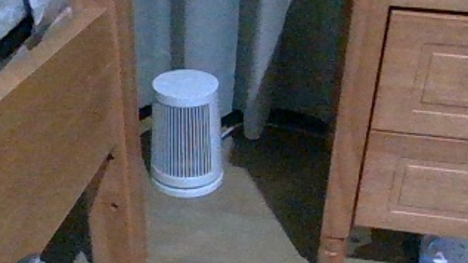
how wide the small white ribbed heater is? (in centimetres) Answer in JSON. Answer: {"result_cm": 11.1}
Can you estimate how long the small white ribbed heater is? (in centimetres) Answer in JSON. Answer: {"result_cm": 21.2}
